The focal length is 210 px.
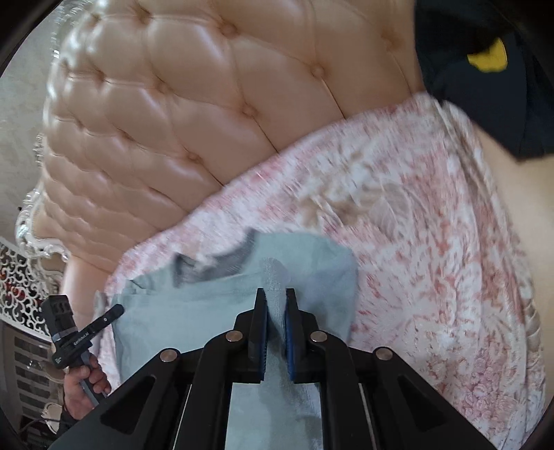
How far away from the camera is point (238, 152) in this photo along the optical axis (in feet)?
1.21

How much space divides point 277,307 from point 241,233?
160 millimetres

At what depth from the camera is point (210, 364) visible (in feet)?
0.20

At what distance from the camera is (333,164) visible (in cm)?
23.0

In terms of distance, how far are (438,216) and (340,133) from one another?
182 millimetres

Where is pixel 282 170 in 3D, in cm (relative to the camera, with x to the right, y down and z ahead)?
(1.2, -9.5, 28.8)

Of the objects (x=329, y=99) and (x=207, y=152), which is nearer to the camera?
(x=329, y=99)

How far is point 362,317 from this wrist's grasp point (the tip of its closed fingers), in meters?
0.07

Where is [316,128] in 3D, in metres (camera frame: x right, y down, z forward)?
(0.074, -0.190, 0.331)

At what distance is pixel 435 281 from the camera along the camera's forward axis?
0.12 metres

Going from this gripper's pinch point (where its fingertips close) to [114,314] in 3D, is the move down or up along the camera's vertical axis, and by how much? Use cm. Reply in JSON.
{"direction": "down", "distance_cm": 8.5}

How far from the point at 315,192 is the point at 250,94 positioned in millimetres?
209

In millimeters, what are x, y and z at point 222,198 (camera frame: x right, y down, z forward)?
(-86, -68, 351)

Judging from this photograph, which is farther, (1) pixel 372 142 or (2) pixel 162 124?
(2) pixel 162 124

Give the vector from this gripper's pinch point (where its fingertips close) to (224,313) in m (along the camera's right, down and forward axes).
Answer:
(-0.047, 0.032, 0.056)

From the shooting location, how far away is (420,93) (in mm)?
219

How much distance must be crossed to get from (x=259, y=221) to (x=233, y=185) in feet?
0.46

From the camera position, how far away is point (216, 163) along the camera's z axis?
0.39 m

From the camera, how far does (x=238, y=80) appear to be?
10.37 inches

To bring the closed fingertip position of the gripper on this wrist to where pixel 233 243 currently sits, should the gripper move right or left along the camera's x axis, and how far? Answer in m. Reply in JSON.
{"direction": "left", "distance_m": 0.050}

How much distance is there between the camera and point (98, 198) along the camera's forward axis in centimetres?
43.0

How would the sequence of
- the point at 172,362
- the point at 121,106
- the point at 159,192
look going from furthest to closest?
the point at 159,192, the point at 121,106, the point at 172,362

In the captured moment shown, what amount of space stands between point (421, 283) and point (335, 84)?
0.32 m

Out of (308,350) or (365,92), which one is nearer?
(308,350)

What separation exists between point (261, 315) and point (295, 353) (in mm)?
28

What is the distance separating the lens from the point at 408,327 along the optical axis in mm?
116

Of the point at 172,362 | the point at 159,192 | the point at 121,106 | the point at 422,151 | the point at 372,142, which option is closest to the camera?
the point at 172,362
